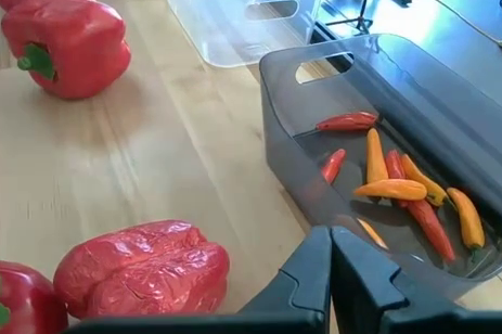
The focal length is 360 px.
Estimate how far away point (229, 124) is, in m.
0.32
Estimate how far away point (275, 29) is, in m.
0.37
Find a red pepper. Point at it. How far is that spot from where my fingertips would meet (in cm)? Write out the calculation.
Where the fingertips would meet: at (336, 243), depth ≈ 10.9 cm
Red pepper: at (64, 29), depth ≈ 28.0 cm
Ahead = object depth - fingertip depth = 28.0 - 10.9 = 17.1 cm
Right of the fingertips ≈ -20.1 cm
Down from the fingertips ≈ -14.1 cm
Straight-line distance = √(ahead² + right² + down²) = √(17.1² + (-20.1)² + (-14.1)²) = 29.9 cm
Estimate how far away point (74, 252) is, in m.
0.16
